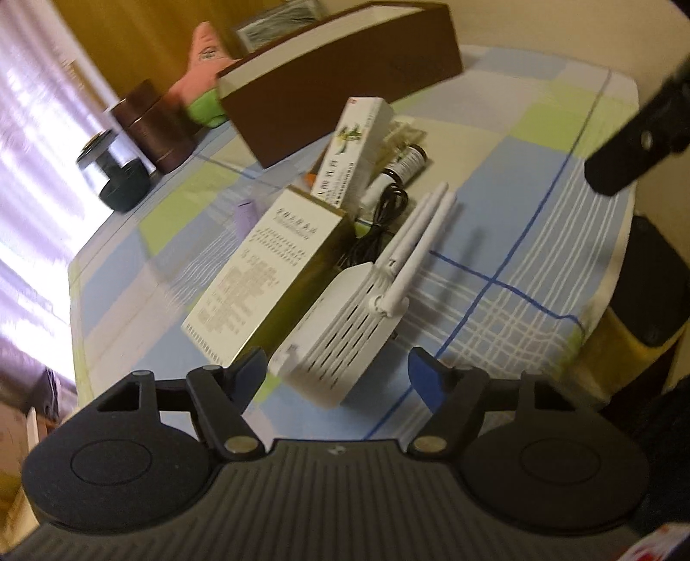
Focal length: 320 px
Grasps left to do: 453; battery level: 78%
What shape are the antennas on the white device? Long, thin rods
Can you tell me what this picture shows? A black gripper is reaching toward a table with a checked cloth, where a white router, several boxes, a black cable and other household items are lying.
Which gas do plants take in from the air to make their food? Plants take in carbon dioxide.
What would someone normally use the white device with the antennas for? It is normally used to provide a wireless internet connection.
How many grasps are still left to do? There are 453 grasps left to do.
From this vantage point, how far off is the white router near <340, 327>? 6.7 in.
